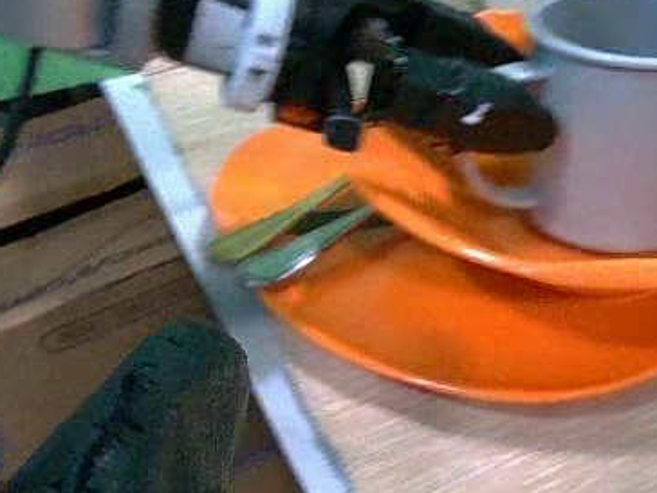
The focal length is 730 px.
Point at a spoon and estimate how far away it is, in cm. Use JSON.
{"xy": [269, 266], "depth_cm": 28.7}
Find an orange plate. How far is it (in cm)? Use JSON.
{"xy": [430, 320], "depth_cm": 27.6}
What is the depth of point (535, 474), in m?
0.233
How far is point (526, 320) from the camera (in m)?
0.273
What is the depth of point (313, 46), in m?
0.226
